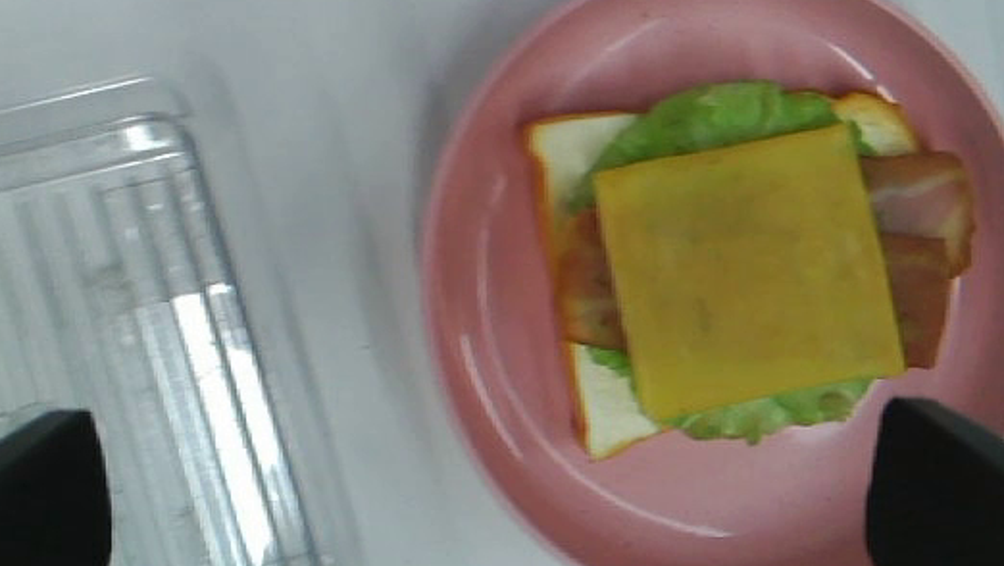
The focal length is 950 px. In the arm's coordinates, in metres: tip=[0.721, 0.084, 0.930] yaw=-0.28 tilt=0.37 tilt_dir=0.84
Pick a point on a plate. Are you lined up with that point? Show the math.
Plate: pixel (720, 528)
Going straight down, the gripper lands at: (377, 297)
Offset right in the image ≈ 0.117 m
Offset up in the image ≈ -0.079 m
Image right, in the arm's axes = (cos(yaw), sin(yaw)) = (cos(-0.28), sin(-0.28)) = (0.961, -0.276)
Image up, in the arm's axes = (-sin(yaw), cos(yaw)) = (0.276, 0.961)
Move = offset right * image right + offset up * image up = 0.117 * (0.961, -0.276) + (-0.079) * (0.276, 0.961) = (0.091, -0.108) m
Goal = tip + move = (0.721, 0.084) + (0.091, -0.108) = (0.812, -0.024) m
Length of the move = sqrt(0.091^2 + (-0.108)^2) = 0.141 m
Lined up (within 0.02 m)? 0.141 >= 0.02, so no
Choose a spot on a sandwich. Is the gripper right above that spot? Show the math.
Sandwich: pixel (758, 243)
Going straight down, the gripper lands at: (377, 297)
Offset right in the image ≈ 0.114 m
Offset up in the image ≈ 0.020 m
Image right, in the arm's axes = (cos(yaw), sin(yaw)) = (cos(-0.28), sin(-0.28)) = (0.961, -0.276)
Image up, in the arm's axes = (-sin(yaw), cos(yaw)) = (0.276, 0.961)
Move = offset right * image right + offset up * image up = 0.114 * (0.961, -0.276) + 0.020 * (0.276, 0.961) = (0.115, -0.012) m
Goal = tip + move = (0.721, 0.084) + (0.115, -0.012) = (0.836, 0.072) m
Length of the move = sqrt(0.115^2 + (-0.012)^2) = 0.116 m
Lined up (within 0.02 m)? 0.116 >= 0.02, so no
